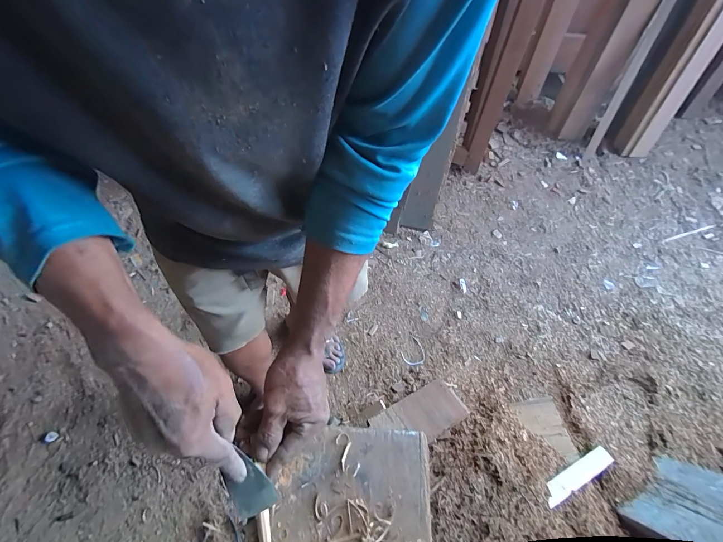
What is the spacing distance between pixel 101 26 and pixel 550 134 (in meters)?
2.051

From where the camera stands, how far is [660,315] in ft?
4.159

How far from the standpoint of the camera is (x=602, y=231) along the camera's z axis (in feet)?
4.760

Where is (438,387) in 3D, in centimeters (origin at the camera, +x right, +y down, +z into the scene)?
(24.9, 38.0, 105.9)

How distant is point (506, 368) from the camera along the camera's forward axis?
111.7 centimetres

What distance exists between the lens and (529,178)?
1.533m

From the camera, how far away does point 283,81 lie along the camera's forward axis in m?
0.198

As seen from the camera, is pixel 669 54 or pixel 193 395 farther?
pixel 669 54

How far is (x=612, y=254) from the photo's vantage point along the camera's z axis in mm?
1392

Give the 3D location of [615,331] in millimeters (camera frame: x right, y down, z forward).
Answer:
(946, 226, 1215)

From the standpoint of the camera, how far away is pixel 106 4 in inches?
5.56

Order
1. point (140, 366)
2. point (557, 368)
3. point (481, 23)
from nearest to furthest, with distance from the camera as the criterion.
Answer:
point (481, 23) < point (140, 366) < point (557, 368)

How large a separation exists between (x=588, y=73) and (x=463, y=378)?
1538 mm

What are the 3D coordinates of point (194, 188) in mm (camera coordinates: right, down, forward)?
(-149, -73, 290)

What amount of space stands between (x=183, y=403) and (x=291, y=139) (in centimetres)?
22.9

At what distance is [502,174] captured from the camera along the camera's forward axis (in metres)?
1.524

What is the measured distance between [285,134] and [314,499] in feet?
1.252

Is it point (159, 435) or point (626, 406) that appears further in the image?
point (626, 406)

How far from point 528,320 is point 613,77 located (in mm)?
1209

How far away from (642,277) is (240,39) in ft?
5.562

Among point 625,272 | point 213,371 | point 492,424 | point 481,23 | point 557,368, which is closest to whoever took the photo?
point 481,23

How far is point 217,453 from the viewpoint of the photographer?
0.297 metres

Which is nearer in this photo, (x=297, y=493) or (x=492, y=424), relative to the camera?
(x=297, y=493)
